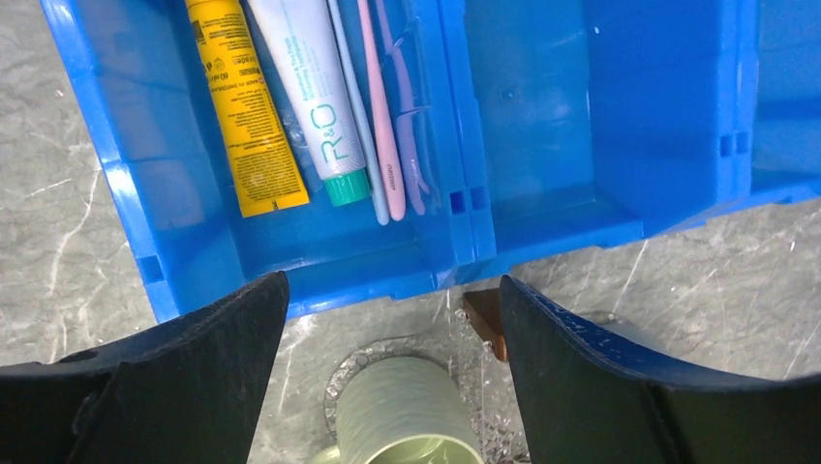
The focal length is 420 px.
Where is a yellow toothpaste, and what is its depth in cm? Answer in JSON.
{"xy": [269, 183], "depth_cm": 27.6}
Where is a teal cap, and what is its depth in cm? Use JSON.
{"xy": [349, 188], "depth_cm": 26.7}
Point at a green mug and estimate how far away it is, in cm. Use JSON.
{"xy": [403, 418], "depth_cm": 26.5}
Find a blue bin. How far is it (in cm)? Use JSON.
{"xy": [586, 115], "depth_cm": 32.0}
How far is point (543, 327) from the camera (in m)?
0.100
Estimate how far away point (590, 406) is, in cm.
7.5
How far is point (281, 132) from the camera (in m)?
0.267
